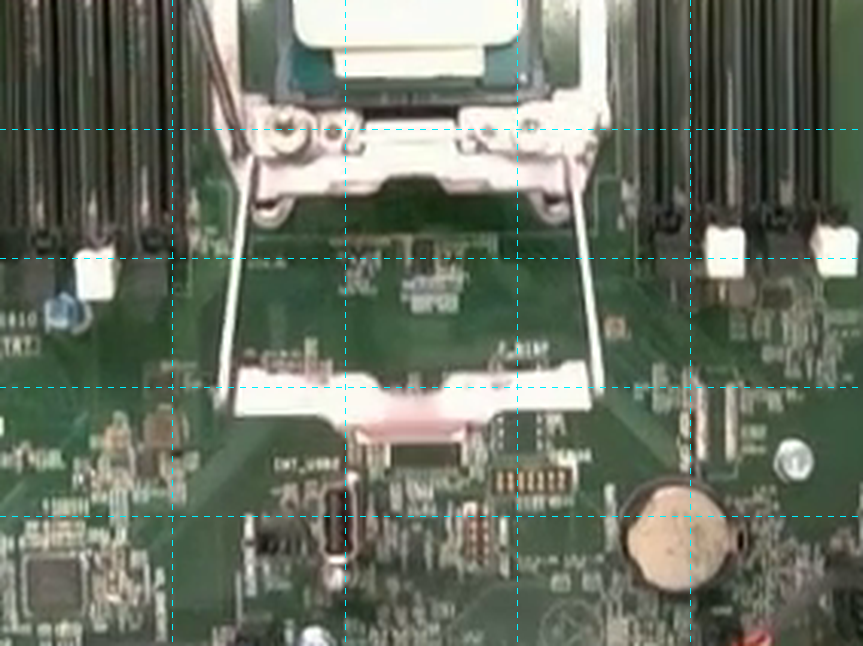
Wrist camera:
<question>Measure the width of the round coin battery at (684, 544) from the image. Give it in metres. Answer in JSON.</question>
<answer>{"estimate_m": 0.024}</answer>
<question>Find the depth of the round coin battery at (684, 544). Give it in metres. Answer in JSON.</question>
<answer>{"estimate_m": 0.232}</answer>
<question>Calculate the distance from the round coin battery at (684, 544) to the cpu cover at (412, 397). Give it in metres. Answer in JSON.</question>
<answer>{"estimate_m": 0.059}</answer>
